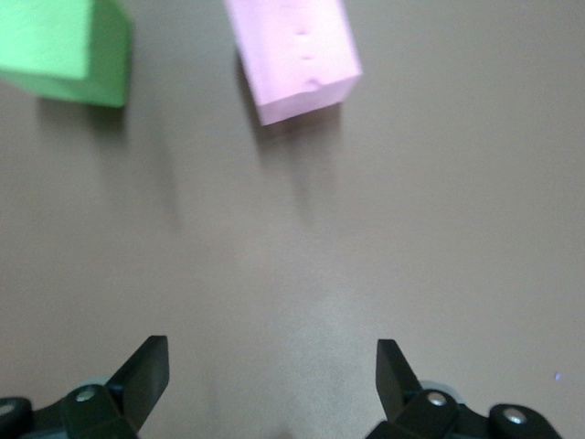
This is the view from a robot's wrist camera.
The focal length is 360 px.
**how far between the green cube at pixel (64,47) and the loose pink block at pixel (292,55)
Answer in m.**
roughly 0.12 m

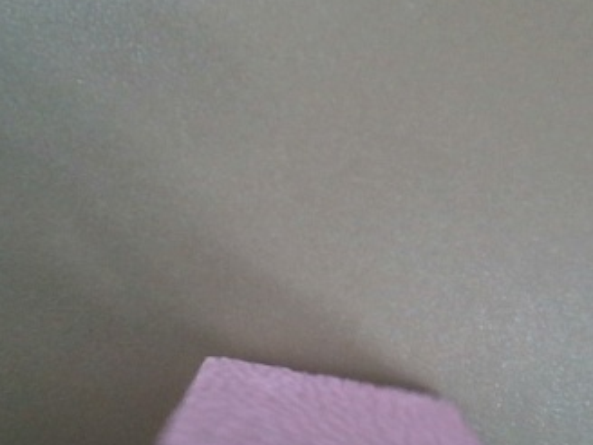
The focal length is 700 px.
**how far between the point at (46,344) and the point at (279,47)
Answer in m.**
roughly 0.09 m

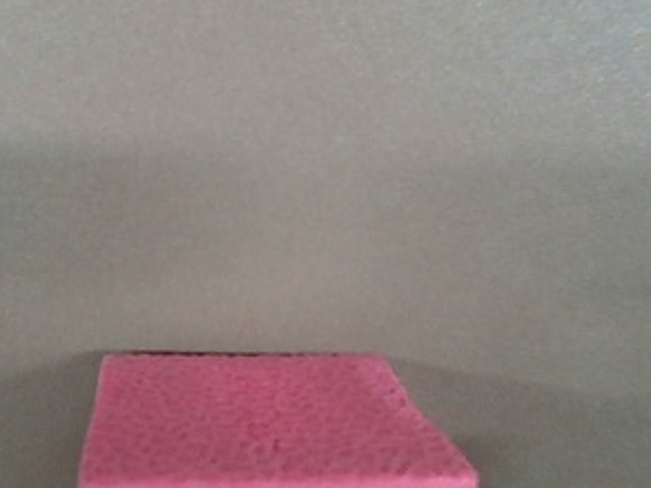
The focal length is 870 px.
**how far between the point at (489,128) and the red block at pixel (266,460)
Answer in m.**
roughly 0.09 m

